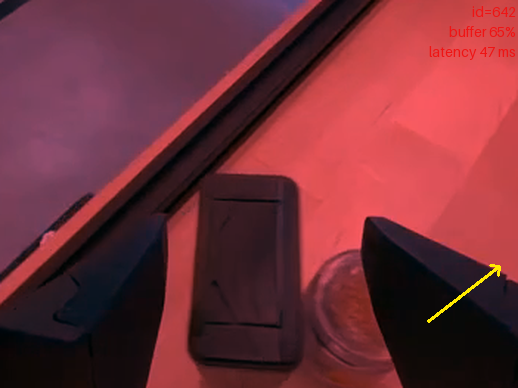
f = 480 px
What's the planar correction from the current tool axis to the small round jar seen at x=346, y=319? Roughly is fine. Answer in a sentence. To face the small round jar seen at x=346, y=319 head-on, the hand should translate 4 centimeters to the right and 5 centimeters down.
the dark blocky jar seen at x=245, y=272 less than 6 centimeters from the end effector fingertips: Yes.
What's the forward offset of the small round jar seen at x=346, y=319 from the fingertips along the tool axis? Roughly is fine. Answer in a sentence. To be level with the small round jar seen at x=346, y=319, the gripper must still advance 3 centimeters.
